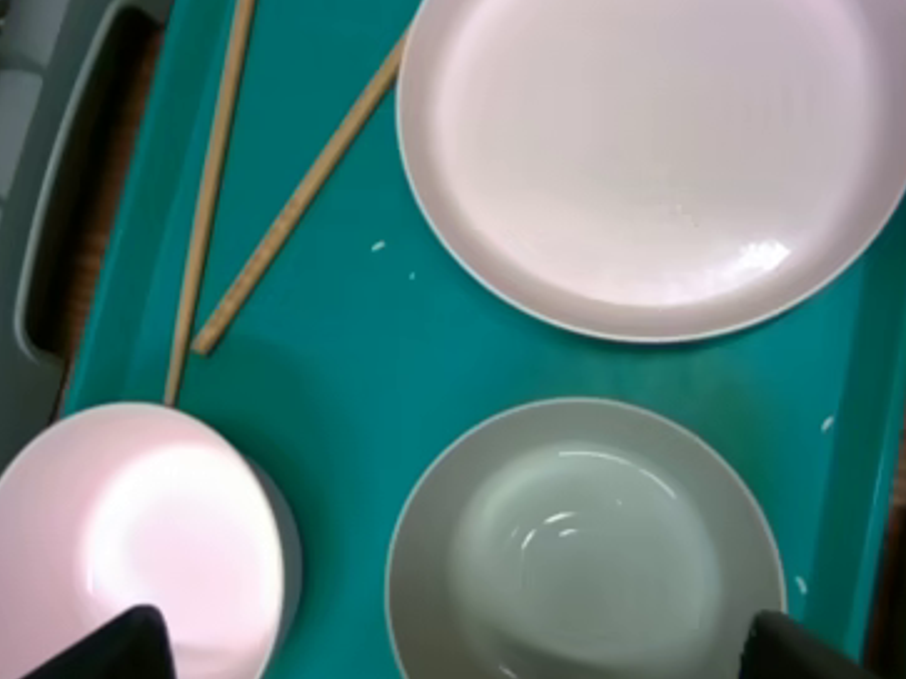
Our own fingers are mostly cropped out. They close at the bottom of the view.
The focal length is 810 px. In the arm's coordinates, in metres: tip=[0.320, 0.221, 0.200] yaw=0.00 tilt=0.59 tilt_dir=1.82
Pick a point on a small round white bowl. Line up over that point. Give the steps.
Small round white bowl: at (136, 517)
Where the gripper would land: (546, 529)
Error right in the image ≈ -0.156 m
Error up in the image ≈ 0.002 m
Image right, in the arm's axes = (cos(yaw), sin(yaw)) = (cos(0.00), sin(0.00)) = (1.000, 0.000)
Image up, in the arm's axes = (-sin(yaw), cos(yaw)) = (0.000, 1.000)
Move = error right · image right + error up · image up = -0.156 · (1.000, 0.000) + 0.002 · (0.000, 1.000) = (-0.156, 0.002) m
New position = tip + move = (0.320, 0.221) + (-0.156, 0.002) = (0.164, 0.223) m
Length of the move = √((-0.156)² + 0.002²) = 0.156 m
Lined up before the move (within 0.02 m)? 0.156 ≥ 0.02, so no
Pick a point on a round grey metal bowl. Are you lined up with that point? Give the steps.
Round grey metal bowl: at (585, 560)
Where the gripper would land: (546, 529)
Error right in the image ≈ 0.014 m
Error up in the image ≈ -0.010 m
Image right, in the arm's axes = (cos(yaw), sin(yaw)) = (cos(0.00), sin(0.00)) = (1.000, 0.000)
Image up, in the arm's axes = (-sin(yaw), cos(yaw)) = (0.000, 1.000)
Move = error right · image right + error up · image up = 0.014 · (1.000, 0.000) + (-0.010) · (0.000, 1.000) = (0.014, -0.010) m
New position = tip + move = (0.320, 0.221) + (0.014, -0.010) = (0.334, 0.211) m
Length of the move = √(0.014² + (-0.010)²) = 0.017 m
Lined up (within 0.02 m)? 0.017 < 0.02, so yes
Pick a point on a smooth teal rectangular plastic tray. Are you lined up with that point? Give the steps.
Smooth teal rectangular plastic tray: at (373, 355)
Where the gripper would land: (546, 529)
Error right in the image ≈ -0.066 m
Error up in the image ≈ 0.065 m
Image right, in the arm's axes = (cos(yaw), sin(yaw)) = (cos(0.00), sin(0.00)) = (1.000, 0.000)
Image up, in the arm's axes = (-sin(yaw), cos(yaw)) = (0.000, 1.000)
Move = error right · image right + error up · image up = -0.066 · (1.000, 0.000) + 0.065 · (0.000, 1.000) = (-0.066, 0.065) m
New position = tip + move = (0.320, 0.221) + (-0.066, 0.065) = (0.254, 0.286) m
Length of the move = √((-0.066)² + 0.065²) = 0.093 m
Lined up (within 0.02 m)? 0.093 ≥ 0.02, so no
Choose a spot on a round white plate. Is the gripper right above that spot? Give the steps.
Round white plate: at (667, 73)
Where the gripper would land: (546, 529)
Error right in the image ≈ 0.048 m
Error up in the image ≈ 0.168 m
Image right, in the arm's axes = (cos(yaw), sin(yaw)) = (cos(0.00), sin(0.00)) = (1.000, 0.000)
Image up, in the arm's axes = (-sin(yaw), cos(yaw)) = (0.000, 1.000)
Move = error right · image right + error up · image up = 0.048 · (1.000, 0.000) + 0.168 · (0.000, 1.000) = (0.048, 0.168) m
New position = tip + move = (0.320, 0.221) + (0.048, 0.168) = (0.368, 0.389) m
Length of the move = √(0.048² + 0.168²) = 0.175 m
Lined up (within 0.02 m)? 0.175 ≥ 0.02, so no
